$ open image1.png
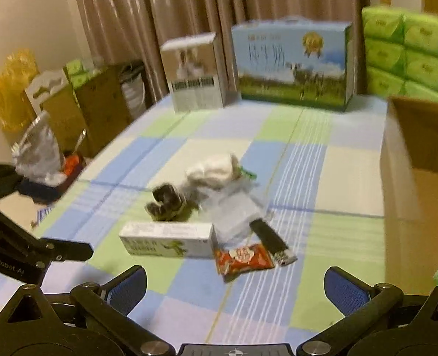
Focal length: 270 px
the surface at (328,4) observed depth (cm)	118.4
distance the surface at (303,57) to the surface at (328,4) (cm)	99.0
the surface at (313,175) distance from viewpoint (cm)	43.7
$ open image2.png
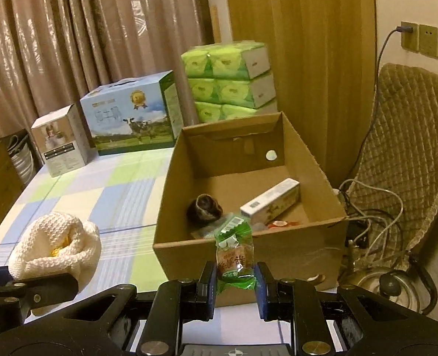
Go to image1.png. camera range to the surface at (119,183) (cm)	52.5
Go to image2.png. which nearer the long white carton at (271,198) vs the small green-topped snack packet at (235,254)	small green-topped snack packet
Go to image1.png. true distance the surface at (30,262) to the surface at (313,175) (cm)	40.7
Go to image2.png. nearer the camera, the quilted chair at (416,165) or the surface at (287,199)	surface at (287,199)
